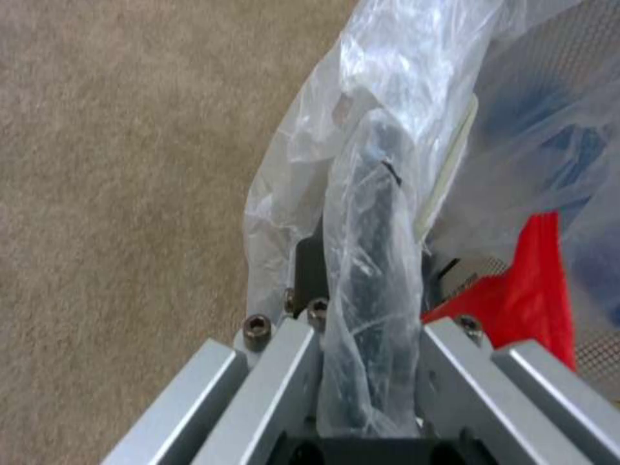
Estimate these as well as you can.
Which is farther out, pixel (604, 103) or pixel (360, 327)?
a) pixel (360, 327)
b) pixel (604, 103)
b) pixel (604, 103)
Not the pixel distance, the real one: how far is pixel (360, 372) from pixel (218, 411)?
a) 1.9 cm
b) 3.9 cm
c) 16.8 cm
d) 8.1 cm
b) 3.9 cm
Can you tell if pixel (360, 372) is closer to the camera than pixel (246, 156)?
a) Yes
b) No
a) Yes
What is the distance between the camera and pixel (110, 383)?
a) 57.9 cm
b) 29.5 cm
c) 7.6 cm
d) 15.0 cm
b) 29.5 cm
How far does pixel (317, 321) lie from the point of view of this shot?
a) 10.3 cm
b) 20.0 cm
a) 10.3 cm
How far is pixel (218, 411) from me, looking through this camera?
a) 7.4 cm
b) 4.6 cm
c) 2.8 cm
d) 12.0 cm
a) 7.4 cm
